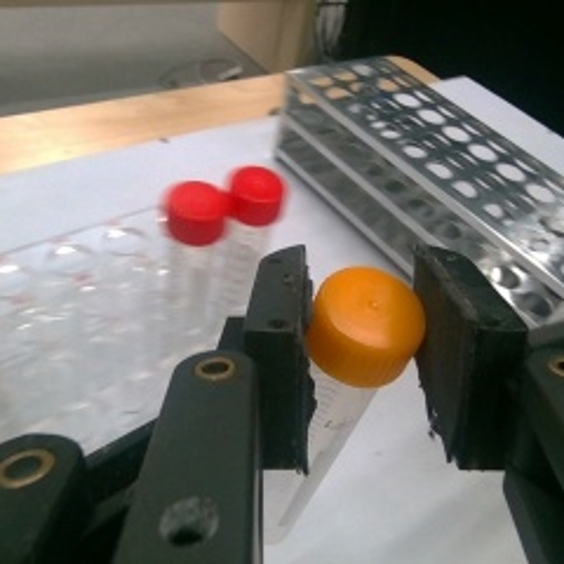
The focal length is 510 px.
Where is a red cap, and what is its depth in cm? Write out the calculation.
Pixel: (257, 182)
Opposite edges: (257, 168), (257, 224)
Apparent span = 224 - 168 = 56 px
True span ≈ 2.0 cm
Distance = focal length × true span / apparent span = 510 × 2.0 / 56 = 18.2 cm
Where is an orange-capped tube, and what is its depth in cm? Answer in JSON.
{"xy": [367, 318], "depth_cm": 9.9}
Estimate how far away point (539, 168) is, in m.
0.336
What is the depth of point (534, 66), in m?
1.122
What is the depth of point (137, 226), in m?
0.229
